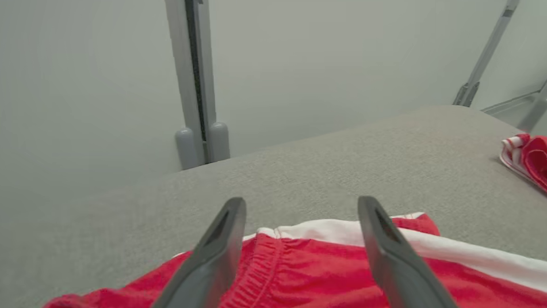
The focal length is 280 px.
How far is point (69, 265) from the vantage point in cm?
22.7

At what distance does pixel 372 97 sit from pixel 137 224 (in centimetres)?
75.3

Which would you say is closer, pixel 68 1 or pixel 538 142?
pixel 538 142

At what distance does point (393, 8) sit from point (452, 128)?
1.296 feet

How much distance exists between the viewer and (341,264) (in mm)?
191

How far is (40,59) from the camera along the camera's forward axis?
1.507ft

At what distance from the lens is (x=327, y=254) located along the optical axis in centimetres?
20.1

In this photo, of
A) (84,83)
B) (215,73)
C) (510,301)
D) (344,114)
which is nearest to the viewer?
(510,301)

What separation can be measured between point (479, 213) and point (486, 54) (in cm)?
97.4

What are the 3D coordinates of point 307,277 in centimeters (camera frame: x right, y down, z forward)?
(2.3, 8.5, 18.4)

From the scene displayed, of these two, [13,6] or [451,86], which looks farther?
[451,86]

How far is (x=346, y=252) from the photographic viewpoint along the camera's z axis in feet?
0.654

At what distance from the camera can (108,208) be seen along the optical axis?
11.17 inches

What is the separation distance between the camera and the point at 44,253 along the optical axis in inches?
9.39

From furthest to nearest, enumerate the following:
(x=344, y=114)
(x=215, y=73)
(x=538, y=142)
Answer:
1. (x=344, y=114)
2. (x=215, y=73)
3. (x=538, y=142)

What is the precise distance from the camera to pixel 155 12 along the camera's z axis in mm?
495

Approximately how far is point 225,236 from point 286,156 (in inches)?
11.28

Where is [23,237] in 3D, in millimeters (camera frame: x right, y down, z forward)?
(-213, 71, 254)

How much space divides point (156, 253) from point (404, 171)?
0.283 metres

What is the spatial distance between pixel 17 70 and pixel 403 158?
56.4cm

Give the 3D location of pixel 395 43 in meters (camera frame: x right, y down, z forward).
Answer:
(0.331, -0.300, 0.763)

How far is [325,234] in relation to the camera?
0.211 m
